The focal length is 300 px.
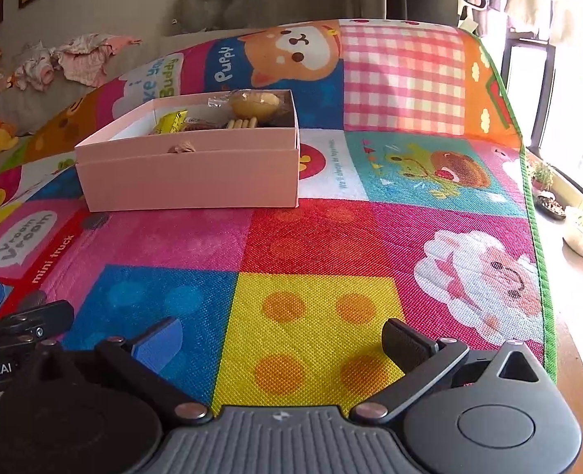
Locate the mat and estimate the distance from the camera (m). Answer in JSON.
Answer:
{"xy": [318, 242], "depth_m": 0.220}

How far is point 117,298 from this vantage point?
0.17m

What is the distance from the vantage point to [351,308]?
0.17m

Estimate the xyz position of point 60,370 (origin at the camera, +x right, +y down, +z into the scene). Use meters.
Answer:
(-0.064, 0.037, 0.061)

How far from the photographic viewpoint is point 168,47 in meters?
0.89

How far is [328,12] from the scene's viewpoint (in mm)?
971

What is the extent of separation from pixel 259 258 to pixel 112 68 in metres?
1.17

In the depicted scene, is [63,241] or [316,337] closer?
[316,337]

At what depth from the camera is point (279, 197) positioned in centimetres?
24.6

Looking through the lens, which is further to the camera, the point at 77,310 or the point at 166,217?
the point at 166,217

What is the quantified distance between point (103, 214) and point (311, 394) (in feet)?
0.78

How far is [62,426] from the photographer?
39mm

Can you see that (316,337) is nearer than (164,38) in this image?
Yes

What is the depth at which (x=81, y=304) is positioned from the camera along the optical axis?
160 mm

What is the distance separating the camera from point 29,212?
0.25 meters

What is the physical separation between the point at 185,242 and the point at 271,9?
3.868 ft

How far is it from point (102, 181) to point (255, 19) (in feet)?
3.48

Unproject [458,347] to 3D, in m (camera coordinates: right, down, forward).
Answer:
(0.053, 0.034, 0.081)
